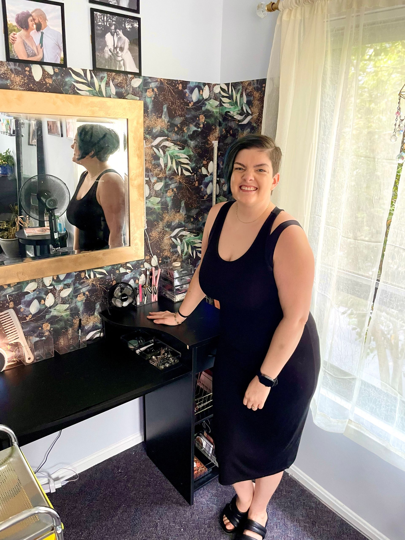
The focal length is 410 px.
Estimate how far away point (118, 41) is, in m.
1.69
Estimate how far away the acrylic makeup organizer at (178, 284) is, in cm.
214.8
